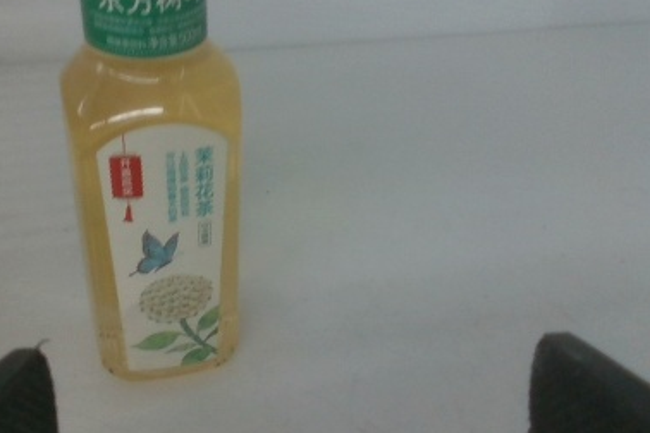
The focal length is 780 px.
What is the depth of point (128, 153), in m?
0.252
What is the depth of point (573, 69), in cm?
56.6
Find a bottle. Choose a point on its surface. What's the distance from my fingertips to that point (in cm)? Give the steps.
Where the fingertips would meet: pixel (299, 389), depth ≈ 11.9 cm
Bottle: pixel (150, 85), depth ≈ 24.6 cm
Ahead = object depth - fingertip depth = 24.6 - 11.9 = 12.7 cm
Right of the fingertips ≈ -4.3 cm
Down from the fingertips ≈ -6.6 cm
Distance = √(ahead² + right² + down²) = √(12.7² + (-4.3)² + (-6.6)²) = 14.9 cm
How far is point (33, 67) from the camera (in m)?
0.548
